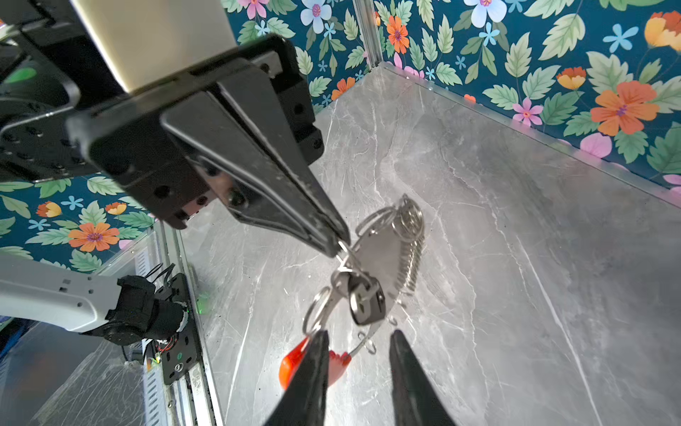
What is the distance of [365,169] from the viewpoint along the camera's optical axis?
53.8 cm

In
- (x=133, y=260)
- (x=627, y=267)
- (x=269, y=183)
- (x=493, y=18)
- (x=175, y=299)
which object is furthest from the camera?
(x=133, y=260)

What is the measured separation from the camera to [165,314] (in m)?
0.435

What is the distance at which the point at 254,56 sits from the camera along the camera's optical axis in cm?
12.3

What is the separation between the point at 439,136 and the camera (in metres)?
0.522

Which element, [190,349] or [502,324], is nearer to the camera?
[502,324]

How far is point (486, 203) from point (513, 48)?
0.265 metres

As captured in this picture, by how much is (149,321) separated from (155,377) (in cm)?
11.5

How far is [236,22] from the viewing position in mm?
533

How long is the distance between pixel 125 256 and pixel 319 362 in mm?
823

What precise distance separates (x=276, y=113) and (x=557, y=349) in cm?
40.7

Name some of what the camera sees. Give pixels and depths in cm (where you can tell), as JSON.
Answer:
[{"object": "key", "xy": [366, 300]}, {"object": "table", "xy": [480, 220], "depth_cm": 40.9}]

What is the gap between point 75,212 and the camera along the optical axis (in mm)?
549

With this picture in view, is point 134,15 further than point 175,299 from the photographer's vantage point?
No

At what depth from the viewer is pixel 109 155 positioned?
8.7 cm

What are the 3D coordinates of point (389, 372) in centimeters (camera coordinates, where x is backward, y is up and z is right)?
(-34.3, -22.4, 4.7)

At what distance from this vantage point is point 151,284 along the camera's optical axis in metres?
0.418

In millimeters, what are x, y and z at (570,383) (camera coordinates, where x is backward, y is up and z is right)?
(-284, -199, 253)
